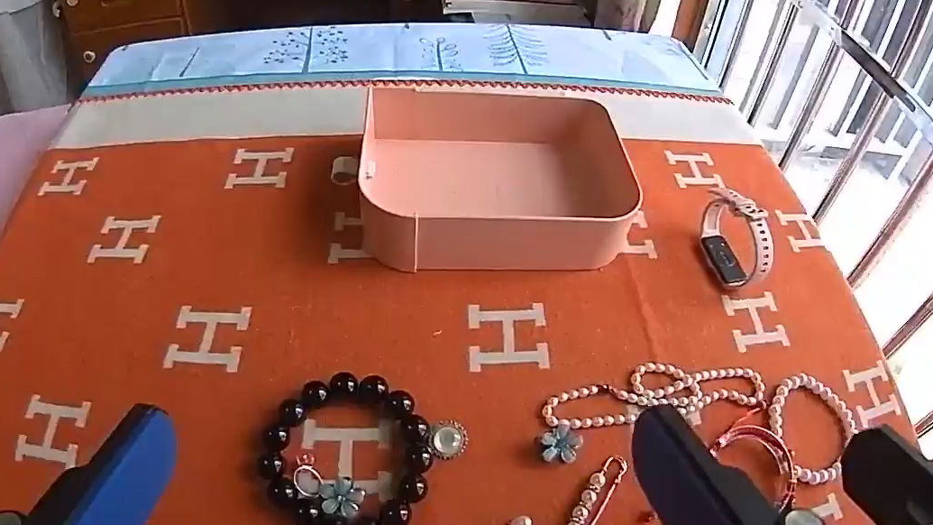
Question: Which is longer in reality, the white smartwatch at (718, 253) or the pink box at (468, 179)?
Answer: the pink box

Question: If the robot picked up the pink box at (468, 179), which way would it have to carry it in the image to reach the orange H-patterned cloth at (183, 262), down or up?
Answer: down

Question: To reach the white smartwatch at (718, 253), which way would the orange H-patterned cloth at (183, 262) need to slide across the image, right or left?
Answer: right

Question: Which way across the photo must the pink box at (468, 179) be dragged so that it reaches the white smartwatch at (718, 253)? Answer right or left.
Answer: right

